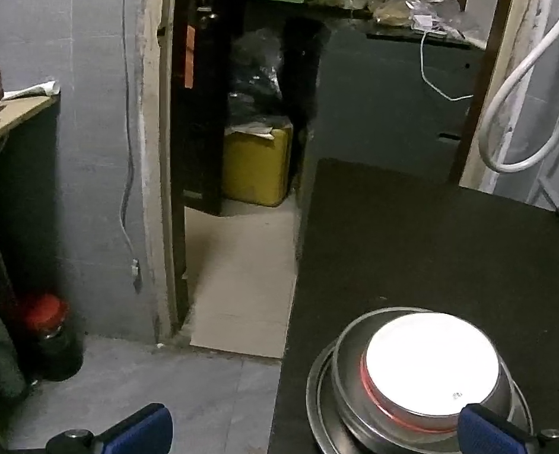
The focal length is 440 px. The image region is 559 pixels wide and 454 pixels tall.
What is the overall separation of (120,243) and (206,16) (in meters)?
0.886

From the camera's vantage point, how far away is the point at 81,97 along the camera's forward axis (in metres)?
0.878

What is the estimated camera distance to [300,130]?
1797 mm

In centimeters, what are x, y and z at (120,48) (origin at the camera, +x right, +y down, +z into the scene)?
(-32.7, -37.6, 82.3)

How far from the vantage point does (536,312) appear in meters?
0.409

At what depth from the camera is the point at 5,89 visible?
0.860 meters

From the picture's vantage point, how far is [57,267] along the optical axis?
44.20 inches

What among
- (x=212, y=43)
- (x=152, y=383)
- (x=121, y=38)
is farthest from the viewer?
(x=212, y=43)

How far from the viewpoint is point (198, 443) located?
0.994 meters

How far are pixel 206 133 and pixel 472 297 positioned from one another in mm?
1402

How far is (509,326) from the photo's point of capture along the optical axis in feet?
1.265

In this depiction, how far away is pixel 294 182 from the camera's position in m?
2.006

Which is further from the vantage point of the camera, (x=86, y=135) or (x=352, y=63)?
(x=352, y=63)

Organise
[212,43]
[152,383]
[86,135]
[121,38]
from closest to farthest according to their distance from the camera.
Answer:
[121,38]
[86,135]
[152,383]
[212,43]

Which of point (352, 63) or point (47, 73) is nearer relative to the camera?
point (47, 73)

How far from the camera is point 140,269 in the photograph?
111.9 cm

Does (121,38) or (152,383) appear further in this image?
(152,383)

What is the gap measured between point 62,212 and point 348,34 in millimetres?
864

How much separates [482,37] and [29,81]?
1.213 m

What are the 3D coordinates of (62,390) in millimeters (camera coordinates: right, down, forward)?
(-619, 431, 1075)

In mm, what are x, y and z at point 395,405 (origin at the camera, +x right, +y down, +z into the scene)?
(65, 99, 227)

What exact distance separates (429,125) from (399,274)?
889 millimetres

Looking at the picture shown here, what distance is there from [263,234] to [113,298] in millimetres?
736
